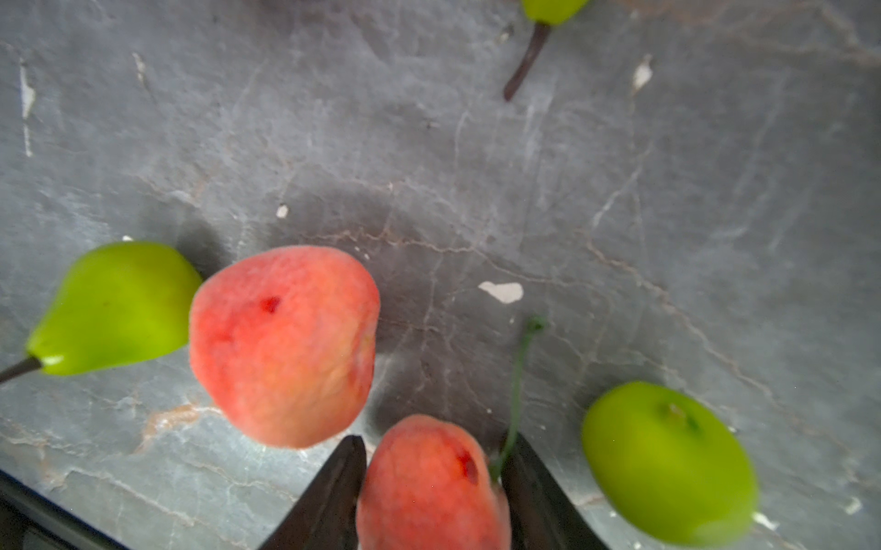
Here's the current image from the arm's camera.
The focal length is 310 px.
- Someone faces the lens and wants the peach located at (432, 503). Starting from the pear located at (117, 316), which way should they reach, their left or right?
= left
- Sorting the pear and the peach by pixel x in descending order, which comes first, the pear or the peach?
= the peach
